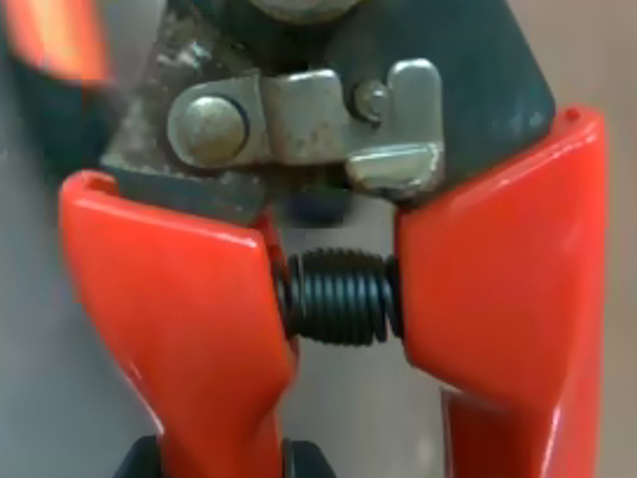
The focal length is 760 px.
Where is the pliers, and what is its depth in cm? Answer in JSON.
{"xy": [341, 75], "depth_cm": 6.5}
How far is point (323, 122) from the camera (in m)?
0.066
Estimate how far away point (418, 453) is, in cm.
13.6
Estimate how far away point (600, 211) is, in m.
0.065
